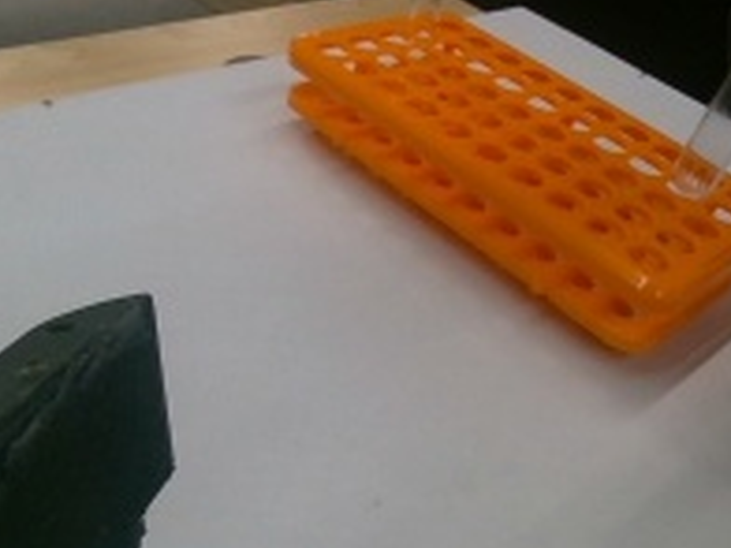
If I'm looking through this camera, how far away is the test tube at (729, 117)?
22.9 cm
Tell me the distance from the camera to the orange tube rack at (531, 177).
36.1 cm
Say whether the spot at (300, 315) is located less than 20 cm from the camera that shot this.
no
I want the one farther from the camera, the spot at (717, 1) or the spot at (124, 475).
the spot at (717, 1)
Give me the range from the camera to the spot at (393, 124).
38.5 cm
